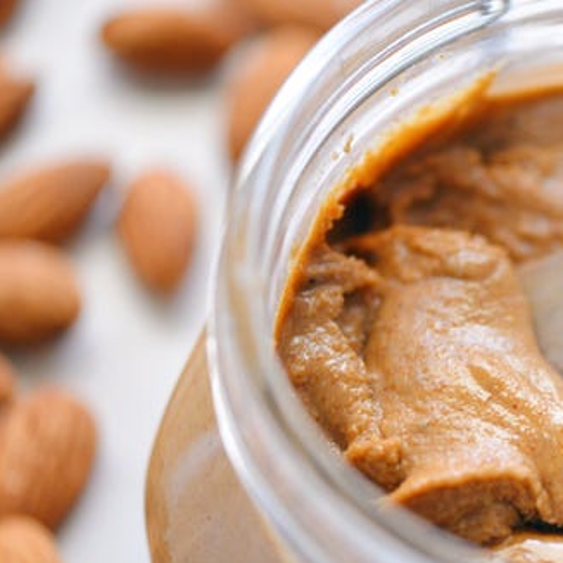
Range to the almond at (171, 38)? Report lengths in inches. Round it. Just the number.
16

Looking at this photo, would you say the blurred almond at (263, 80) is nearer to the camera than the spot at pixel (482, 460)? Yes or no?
no

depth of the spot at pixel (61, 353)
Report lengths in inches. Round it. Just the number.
15

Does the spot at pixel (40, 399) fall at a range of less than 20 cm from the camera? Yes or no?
no

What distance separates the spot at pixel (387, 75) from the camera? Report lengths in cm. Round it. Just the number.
32

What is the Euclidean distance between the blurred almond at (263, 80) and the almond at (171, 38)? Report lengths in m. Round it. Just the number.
0.02

